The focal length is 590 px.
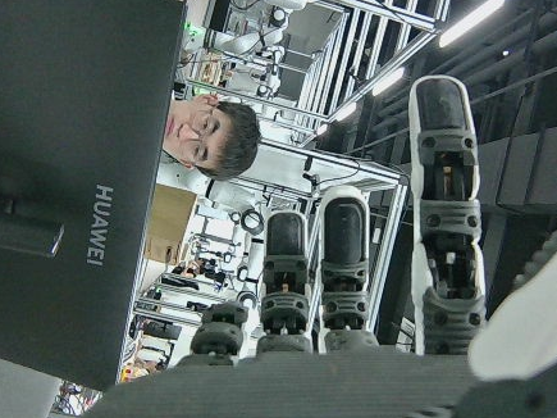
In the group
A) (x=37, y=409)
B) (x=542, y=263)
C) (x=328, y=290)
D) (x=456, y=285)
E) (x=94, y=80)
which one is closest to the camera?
(x=542, y=263)

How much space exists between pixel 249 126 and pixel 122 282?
71.2 cm

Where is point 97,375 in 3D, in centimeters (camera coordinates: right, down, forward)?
(-24.0, 22.1, 80.2)

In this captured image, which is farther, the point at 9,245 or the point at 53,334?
the point at 53,334

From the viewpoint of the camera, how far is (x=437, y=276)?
0.18m

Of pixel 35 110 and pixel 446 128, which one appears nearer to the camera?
pixel 446 128

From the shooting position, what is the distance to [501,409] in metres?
0.09

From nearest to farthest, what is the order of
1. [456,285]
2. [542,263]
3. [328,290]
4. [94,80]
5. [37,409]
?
[542,263]
[456,285]
[328,290]
[94,80]
[37,409]

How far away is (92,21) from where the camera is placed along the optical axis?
597 mm

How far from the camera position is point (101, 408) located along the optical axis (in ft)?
0.39

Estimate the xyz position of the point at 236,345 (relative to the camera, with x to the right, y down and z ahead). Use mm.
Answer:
(-14, 47, 205)

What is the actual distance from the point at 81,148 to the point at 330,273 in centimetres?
49.6

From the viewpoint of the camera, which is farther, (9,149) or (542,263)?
(9,149)

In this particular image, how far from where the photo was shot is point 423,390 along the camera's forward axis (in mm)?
120

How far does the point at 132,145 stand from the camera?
642 mm

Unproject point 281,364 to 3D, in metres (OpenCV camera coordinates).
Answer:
(0.001, 0.034, 0.130)

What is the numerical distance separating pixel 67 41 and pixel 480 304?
547 mm

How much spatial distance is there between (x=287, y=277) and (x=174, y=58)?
43.5 cm

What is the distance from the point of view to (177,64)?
61.3cm

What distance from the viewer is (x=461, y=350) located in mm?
175

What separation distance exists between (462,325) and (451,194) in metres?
0.04

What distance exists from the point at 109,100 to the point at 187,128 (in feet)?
2.43

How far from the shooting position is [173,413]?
114mm
